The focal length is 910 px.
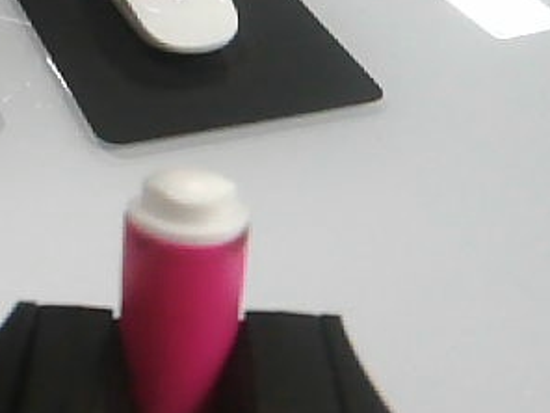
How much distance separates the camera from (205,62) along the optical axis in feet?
1.523

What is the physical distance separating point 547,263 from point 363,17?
7.55 inches

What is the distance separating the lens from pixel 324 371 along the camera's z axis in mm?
103

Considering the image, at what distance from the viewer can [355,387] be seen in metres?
0.100

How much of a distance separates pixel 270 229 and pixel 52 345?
291 mm

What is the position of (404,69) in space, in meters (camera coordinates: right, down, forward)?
(0.071, -0.076, 0.512)

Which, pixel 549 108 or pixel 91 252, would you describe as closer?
pixel 91 252

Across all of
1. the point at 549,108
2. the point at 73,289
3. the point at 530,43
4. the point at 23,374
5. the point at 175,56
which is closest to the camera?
the point at 23,374

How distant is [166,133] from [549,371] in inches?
7.44

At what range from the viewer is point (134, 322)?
104mm

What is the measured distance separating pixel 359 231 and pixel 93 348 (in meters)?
0.309

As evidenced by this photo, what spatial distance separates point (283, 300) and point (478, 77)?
22.4 cm

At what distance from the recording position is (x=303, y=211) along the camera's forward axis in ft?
1.332

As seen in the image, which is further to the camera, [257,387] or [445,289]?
[445,289]

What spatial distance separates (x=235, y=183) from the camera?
1.338 ft

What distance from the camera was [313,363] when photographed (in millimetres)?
104

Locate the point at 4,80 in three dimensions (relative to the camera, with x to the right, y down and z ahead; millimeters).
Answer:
(-126, -59, 415)

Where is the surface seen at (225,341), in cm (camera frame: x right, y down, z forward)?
(-0.6, 1.6, 10.6)

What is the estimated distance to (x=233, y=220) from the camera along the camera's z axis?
0.100 m

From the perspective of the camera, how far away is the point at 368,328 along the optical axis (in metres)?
0.368

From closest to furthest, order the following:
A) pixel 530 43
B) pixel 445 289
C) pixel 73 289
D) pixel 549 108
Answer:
pixel 73 289, pixel 445 289, pixel 549 108, pixel 530 43

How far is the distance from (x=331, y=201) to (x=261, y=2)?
0.158 metres

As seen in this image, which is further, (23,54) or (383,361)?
(23,54)
